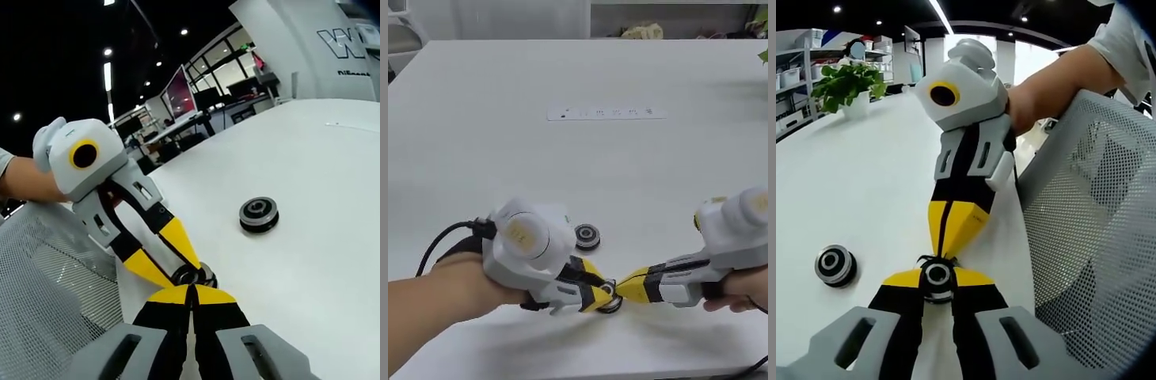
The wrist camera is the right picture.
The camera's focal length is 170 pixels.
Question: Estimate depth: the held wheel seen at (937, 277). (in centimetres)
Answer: 11.6 centimeters

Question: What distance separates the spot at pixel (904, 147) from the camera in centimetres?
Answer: 33.7 centimeters

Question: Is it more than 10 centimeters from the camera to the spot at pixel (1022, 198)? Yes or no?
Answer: yes

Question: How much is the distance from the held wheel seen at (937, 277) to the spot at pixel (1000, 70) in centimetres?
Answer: 571.1 centimeters

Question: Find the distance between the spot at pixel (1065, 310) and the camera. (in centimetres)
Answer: 10.5 centimeters

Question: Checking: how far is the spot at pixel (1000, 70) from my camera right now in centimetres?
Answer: 422.3 centimeters

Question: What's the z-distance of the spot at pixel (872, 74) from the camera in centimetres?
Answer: 52.3 centimeters

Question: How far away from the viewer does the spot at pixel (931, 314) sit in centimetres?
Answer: 10.4 centimeters

